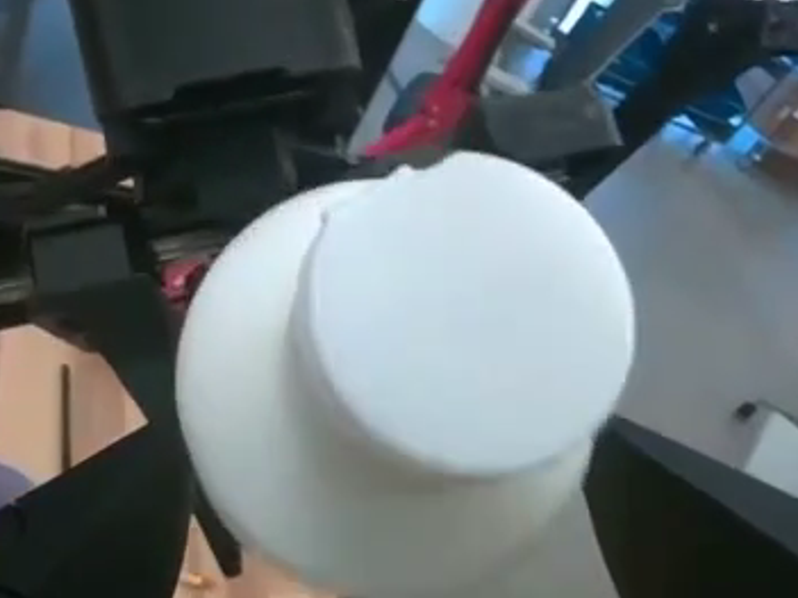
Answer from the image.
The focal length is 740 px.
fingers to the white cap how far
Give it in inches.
1.5 inches.
